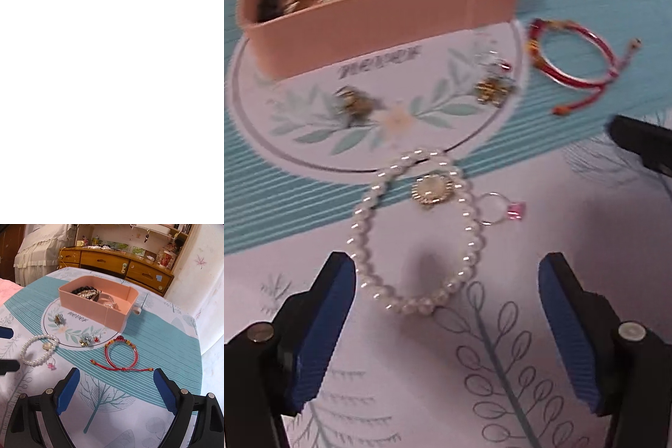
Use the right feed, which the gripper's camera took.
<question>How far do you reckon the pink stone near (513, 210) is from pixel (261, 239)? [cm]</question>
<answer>Straight line: 12.8cm.</answer>
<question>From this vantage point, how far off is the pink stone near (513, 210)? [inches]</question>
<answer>7.3in, roughly.</answer>
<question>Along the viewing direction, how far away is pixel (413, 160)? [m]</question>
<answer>That's 0.190m.</answer>
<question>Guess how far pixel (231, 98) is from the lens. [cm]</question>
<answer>Roughly 20.1cm from the viewpoint.</answer>
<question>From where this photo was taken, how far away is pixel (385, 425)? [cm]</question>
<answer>Depth: 14.8cm.</answer>
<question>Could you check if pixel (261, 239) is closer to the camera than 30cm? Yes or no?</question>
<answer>Yes</answer>
